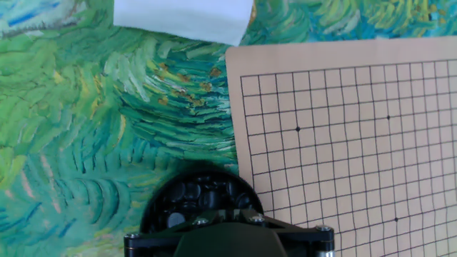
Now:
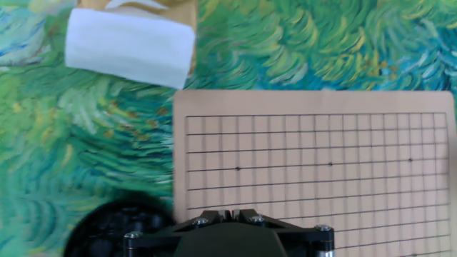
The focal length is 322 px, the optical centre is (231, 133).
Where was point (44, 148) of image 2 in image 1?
[94, 121]
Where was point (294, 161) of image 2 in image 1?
[353, 117]
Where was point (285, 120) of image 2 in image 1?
[341, 73]
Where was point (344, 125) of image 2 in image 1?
[399, 75]
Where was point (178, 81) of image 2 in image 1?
[235, 36]
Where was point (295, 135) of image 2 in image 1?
[352, 89]
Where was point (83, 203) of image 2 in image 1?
[145, 178]
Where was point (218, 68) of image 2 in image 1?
[269, 20]
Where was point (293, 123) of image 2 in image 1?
[349, 77]
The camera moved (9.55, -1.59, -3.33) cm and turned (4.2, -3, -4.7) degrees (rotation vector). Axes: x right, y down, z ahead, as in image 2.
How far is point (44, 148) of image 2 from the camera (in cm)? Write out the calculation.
Same point in image 1: (94, 121)
Lens distortion: small
Without the rotation = (94, 121) rotated by (-4.2, 3, 4.7) degrees = (114, 134)
Parallax in x = 114 - 44 = 70 px
Pixels from centre = 114 - 231 = -117 px
Depth = (focal length × move right - pixels from centre × move ahead) / parallax = (322 × 9.55 - (-117) × (-3.33)) / 70 = (3075.1 - 389.61) / 70 = 2685.49 / 70 = 38.4 cm
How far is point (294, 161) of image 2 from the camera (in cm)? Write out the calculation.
Same point in image 1: (353, 117)
Lens distortion: small
Without the rotation = (353, 117) rotated by (-4.2, 3, 4.7) degrees = (373, 151)
Parallax in x = 373 - 294 = 79 px
Pixels from centre = 373 - 231 = 142 px
Depth = (focal length × move right - pixels from centre × move ahead) / parallax = (322 × 9.55 - 142 × (-3.33)) / 79 = (3075.1 - (-472.86)) / 79 = 3547.96 / 79 = 44.9 cm
